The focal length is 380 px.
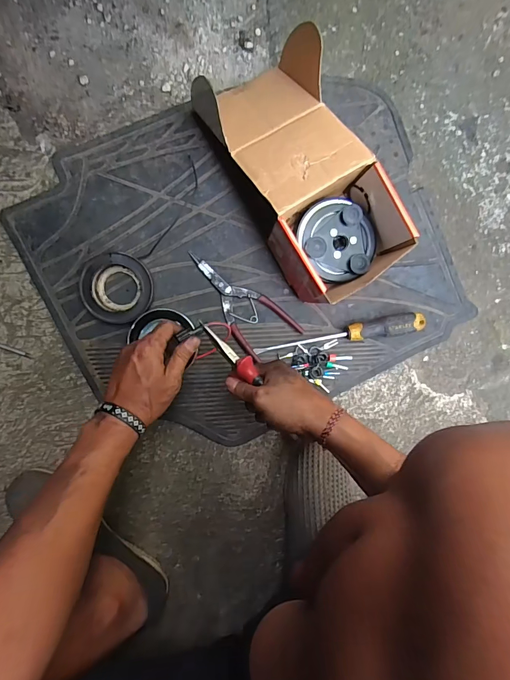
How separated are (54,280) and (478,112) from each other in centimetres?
66.2

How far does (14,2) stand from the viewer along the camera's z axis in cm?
49.6

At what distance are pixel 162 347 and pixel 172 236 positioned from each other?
194 millimetres

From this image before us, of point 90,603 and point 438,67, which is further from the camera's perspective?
point 438,67

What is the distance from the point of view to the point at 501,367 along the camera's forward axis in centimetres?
60.2

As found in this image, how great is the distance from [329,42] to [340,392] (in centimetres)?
49.7

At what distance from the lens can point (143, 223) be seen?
0.53 meters

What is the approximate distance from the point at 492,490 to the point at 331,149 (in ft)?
1.38

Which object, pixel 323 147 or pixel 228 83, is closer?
pixel 323 147

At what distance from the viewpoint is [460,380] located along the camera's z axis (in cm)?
60.0

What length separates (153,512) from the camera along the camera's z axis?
0.56 metres

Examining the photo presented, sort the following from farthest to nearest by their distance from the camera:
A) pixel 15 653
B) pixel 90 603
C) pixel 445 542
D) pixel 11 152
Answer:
pixel 11 152 → pixel 90 603 → pixel 15 653 → pixel 445 542

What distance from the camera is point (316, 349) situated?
55.9cm

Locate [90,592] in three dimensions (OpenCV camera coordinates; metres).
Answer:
(-0.196, 0.301, 0.448)

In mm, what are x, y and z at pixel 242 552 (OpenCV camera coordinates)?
(-18, 314, 554)

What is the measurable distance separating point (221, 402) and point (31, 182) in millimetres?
403

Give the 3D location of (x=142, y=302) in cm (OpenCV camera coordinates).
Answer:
(-15.3, -5.1, 51.2)

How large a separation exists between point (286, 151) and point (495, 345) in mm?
443

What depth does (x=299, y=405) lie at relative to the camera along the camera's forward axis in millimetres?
394

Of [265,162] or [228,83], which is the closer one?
[265,162]

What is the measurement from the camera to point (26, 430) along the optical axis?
541mm

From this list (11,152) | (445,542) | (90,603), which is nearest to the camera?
(445,542)

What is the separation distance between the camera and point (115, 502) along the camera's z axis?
1.800 ft
